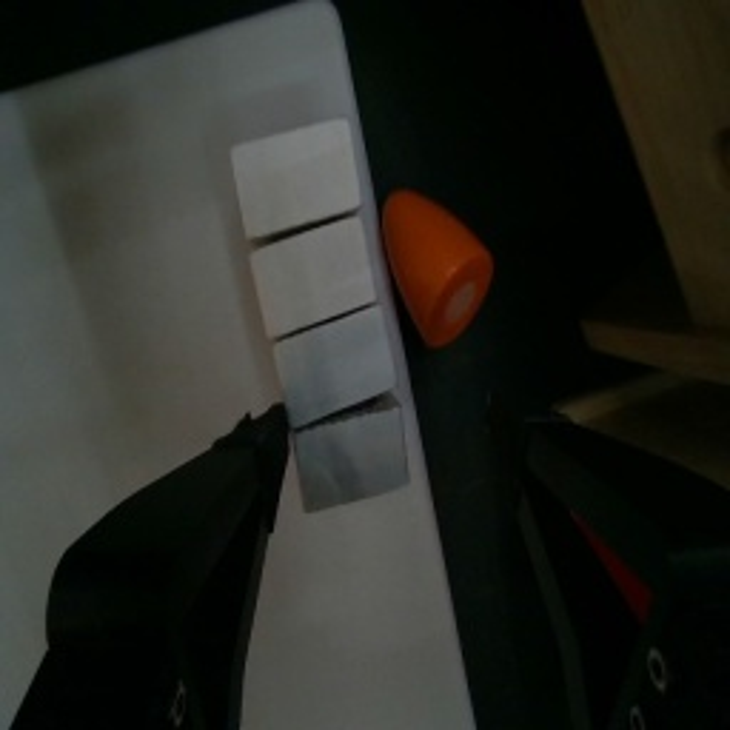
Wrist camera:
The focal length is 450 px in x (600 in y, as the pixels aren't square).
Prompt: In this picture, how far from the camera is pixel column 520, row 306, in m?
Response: Around 0.206 metres

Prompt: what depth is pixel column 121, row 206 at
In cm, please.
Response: Around 17.4 centimetres

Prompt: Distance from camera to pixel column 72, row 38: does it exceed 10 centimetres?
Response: Yes

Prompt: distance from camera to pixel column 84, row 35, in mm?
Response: Around 172 millimetres

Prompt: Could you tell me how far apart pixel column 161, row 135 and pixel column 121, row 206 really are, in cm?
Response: Around 2.6 centimetres

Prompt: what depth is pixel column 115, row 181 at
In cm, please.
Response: Around 17.4 centimetres

